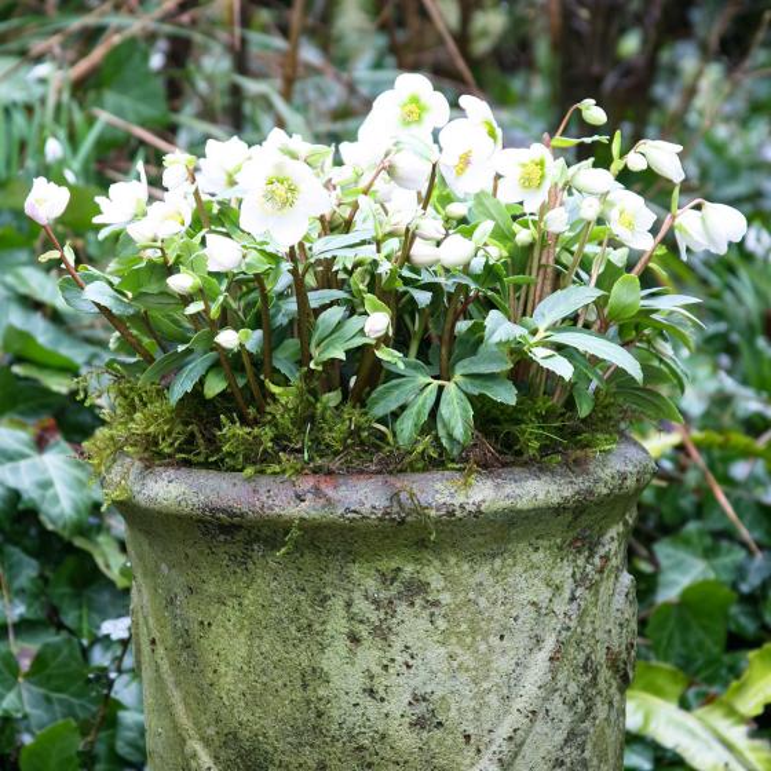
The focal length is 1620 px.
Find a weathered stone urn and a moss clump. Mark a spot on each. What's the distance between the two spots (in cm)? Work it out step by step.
Weathered stone urn: at (386, 614), depth ≈ 111.4 cm
Moss clump: at (329, 432), depth ≈ 113.6 cm
Offset across the image ≈ 13.1 cm
Depth offset = 113.6 − 111.4 = 2.2 cm
Distance = √(offset across the image² + depth offset²) = √(13.1² + 2.2²) = 13.3 cm
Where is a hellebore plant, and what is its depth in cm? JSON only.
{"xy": [395, 267], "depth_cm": 110.9}
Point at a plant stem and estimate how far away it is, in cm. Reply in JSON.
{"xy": [99, 307], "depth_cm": 118.1}
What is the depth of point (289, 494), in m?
1.096
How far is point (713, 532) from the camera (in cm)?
193.5
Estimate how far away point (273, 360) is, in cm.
116.5
